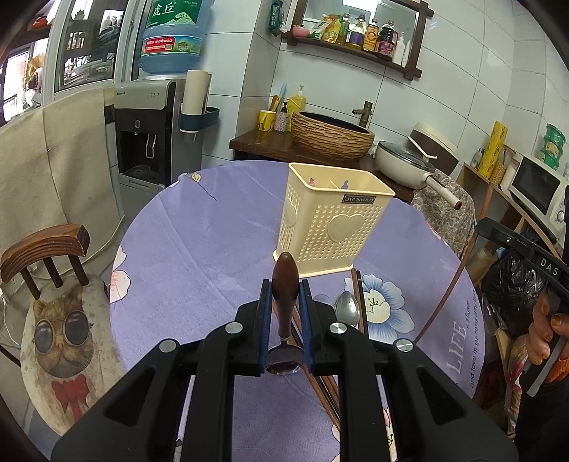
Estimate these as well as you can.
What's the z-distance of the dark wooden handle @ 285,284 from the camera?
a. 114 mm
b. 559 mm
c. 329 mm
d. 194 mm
a
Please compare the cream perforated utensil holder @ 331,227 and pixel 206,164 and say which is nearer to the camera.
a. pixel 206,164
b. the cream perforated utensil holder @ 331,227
b
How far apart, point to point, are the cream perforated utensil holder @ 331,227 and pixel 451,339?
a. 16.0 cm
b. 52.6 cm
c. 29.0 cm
c
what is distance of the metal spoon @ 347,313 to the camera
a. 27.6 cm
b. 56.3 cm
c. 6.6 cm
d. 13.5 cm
a
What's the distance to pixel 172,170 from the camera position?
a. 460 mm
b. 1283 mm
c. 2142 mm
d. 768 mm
d
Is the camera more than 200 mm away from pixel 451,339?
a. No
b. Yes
b
